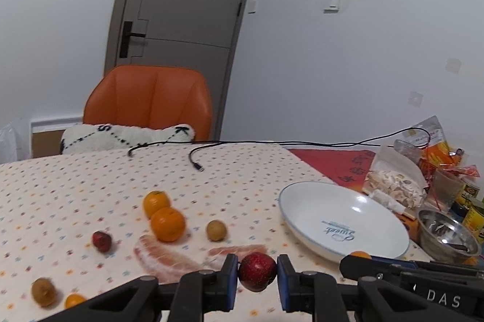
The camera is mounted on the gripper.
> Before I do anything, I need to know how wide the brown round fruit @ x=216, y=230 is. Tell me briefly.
About 3 cm.
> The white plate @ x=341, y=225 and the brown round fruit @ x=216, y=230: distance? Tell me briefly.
About 21 cm, straight-line.
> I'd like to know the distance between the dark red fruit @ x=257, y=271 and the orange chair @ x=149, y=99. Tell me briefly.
It comes to 96 cm.
